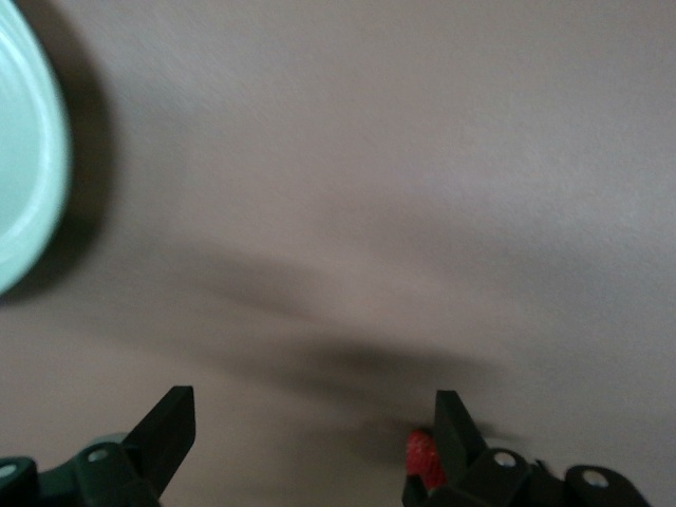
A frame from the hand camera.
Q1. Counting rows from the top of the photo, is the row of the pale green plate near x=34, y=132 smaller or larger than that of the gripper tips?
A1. smaller

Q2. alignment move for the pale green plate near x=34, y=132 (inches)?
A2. left: 5.9 inches / up: 4.8 inches

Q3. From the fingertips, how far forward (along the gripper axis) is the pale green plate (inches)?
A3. ~2.3 inches

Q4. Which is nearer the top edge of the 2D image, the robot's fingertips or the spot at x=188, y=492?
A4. the robot's fingertips

